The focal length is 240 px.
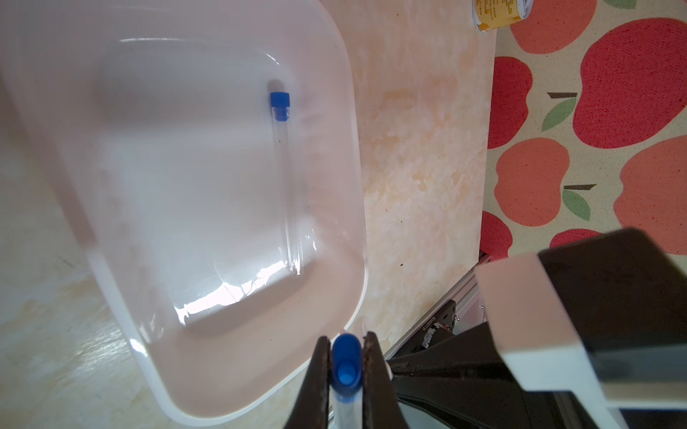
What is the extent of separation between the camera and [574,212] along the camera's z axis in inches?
19.70

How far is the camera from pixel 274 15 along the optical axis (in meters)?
0.154

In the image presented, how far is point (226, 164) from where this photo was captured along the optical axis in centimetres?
18.8

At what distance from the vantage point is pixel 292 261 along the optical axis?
0.243 meters

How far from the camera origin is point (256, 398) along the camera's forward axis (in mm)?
168

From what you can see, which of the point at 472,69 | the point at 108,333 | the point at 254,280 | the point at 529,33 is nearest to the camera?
the point at 108,333

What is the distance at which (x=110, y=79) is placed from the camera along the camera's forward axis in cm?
14.0

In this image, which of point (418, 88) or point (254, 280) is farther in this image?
point (418, 88)

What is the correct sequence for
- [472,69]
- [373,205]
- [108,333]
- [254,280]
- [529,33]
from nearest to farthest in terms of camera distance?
[108,333] < [254,280] < [373,205] < [472,69] < [529,33]

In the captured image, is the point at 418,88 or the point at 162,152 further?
the point at 418,88

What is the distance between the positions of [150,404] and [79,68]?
0.220 metres

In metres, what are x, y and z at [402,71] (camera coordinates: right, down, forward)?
(0.080, -0.165, 0.306)

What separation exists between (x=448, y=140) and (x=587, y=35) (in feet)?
1.043

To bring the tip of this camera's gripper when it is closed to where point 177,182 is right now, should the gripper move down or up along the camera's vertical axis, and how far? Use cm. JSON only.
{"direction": "up", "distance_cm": 6.9}

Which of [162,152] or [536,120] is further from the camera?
[536,120]

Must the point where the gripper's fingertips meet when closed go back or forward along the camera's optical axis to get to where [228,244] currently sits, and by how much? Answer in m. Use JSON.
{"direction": "forward", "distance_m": 0.104}

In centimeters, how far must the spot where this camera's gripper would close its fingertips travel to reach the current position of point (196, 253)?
14.4

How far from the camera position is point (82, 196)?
0.143 meters

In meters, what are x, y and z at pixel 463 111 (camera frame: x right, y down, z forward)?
(0.222, -0.164, 0.427)

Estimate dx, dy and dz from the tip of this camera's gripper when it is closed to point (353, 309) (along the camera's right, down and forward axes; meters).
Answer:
(0.013, 0.035, 0.126)

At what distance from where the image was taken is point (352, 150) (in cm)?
18.8

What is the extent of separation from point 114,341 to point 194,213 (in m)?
0.095

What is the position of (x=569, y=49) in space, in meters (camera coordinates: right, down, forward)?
(0.434, -0.284, 0.452)

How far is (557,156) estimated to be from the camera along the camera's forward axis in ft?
1.638

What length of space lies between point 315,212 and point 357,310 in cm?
9.8

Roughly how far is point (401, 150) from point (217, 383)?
11.97 inches

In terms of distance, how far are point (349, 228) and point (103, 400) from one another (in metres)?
0.209
